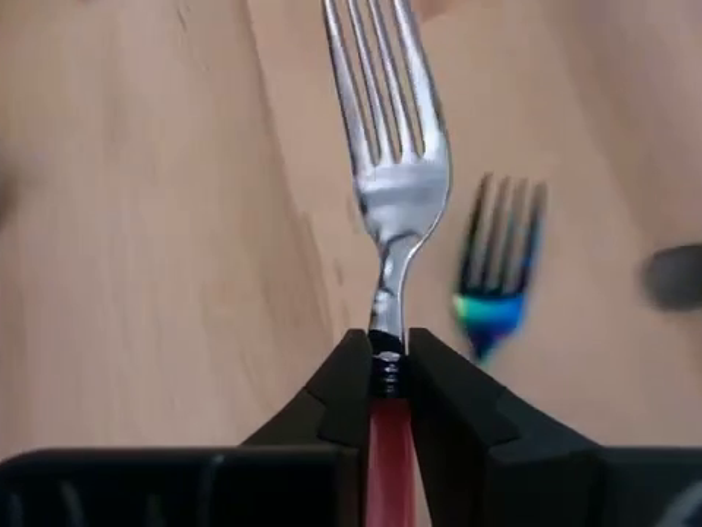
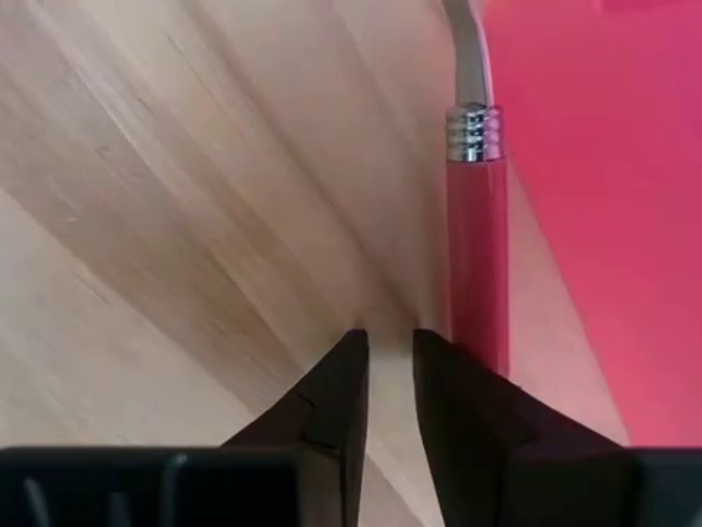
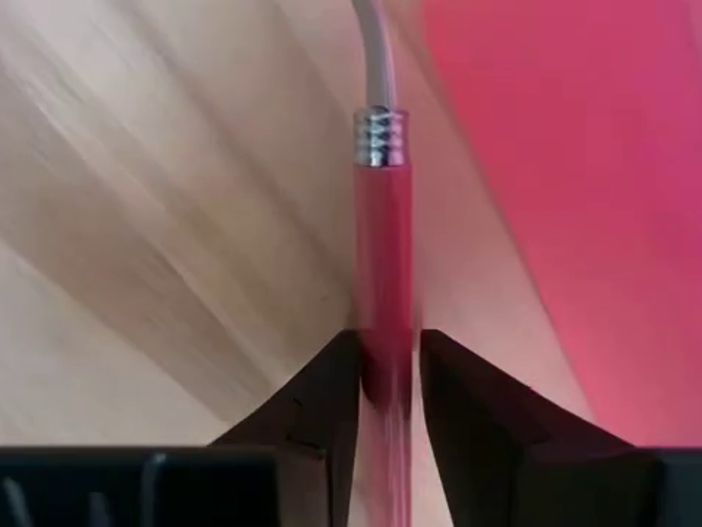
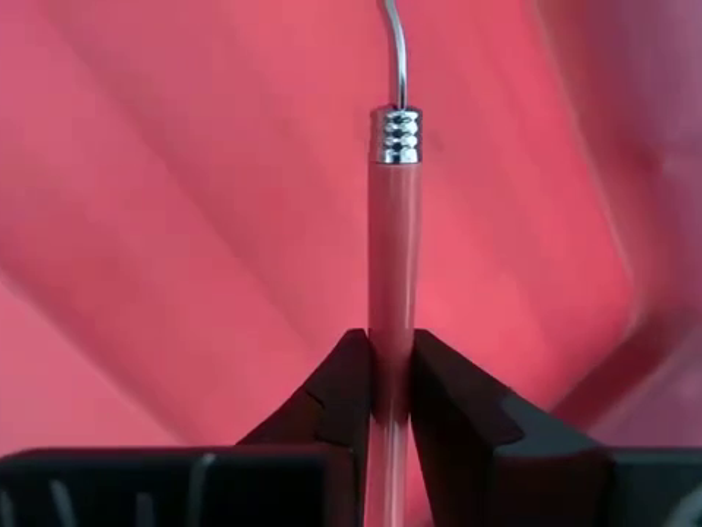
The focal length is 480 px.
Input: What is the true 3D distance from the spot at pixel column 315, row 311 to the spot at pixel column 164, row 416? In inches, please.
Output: 2.1 inches
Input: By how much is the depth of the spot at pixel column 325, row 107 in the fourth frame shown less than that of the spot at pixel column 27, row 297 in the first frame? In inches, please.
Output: 2.8 inches
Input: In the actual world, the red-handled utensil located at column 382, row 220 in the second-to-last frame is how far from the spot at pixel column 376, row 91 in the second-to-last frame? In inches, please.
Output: 1.0 inches
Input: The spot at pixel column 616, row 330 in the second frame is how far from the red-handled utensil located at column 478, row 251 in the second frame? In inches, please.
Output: 2.0 inches
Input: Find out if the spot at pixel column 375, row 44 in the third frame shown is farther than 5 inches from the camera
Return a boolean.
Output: false
